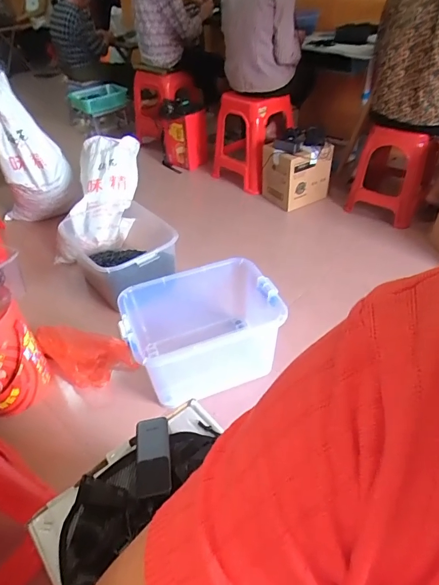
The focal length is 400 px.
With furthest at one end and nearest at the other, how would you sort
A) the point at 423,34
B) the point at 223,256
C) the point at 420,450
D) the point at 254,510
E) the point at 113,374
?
the point at 223,256 > the point at 423,34 > the point at 113,374 > the point at 254,510 > the point at 420,450

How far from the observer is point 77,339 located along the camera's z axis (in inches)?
53.45

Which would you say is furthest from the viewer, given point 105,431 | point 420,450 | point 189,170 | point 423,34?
point 189,170

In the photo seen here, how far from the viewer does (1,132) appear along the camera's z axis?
173.5cm

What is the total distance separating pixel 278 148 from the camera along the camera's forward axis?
2016 millimetres

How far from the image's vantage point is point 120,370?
1379 millimetres

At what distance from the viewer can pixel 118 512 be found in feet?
1.94

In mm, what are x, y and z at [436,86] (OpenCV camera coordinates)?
(899, -855, 1646)

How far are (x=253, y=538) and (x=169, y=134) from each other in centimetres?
263.2

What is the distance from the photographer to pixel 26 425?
1.21 m

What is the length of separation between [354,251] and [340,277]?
5.84 inches

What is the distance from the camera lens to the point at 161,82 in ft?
8.05

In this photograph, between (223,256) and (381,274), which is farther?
(223,256)

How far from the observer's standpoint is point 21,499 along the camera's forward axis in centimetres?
75.1

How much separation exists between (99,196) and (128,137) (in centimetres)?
33.7

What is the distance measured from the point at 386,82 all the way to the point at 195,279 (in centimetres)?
129.3

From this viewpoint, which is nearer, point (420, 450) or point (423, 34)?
point (420, 450)

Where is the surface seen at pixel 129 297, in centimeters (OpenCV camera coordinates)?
(-29.0, 1.7, 128.1)

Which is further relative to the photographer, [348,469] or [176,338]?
[176,338]

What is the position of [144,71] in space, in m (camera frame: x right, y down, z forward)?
(-0.434, -1.285, 2.312)

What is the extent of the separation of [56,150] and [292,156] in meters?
1.16

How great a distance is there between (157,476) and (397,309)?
536mm

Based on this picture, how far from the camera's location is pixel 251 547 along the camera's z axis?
0.615 ft
